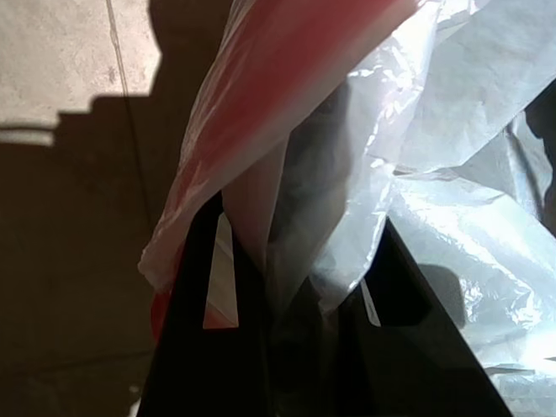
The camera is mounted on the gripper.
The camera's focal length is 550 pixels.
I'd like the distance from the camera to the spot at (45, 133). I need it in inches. 14.4 in.
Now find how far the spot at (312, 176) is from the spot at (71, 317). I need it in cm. 34.6 cm.
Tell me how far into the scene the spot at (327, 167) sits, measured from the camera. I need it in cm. 8.8 cm.
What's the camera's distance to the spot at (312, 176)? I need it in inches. 3.5 in.
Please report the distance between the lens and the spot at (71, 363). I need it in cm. 39.2 cm.
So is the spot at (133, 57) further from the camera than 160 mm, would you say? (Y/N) Y.
